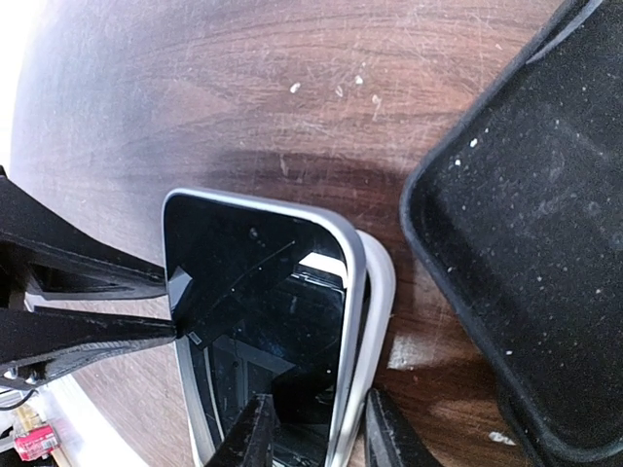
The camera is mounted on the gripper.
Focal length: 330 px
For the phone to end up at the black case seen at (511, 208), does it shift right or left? Right.
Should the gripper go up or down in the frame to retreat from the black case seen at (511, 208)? Down.
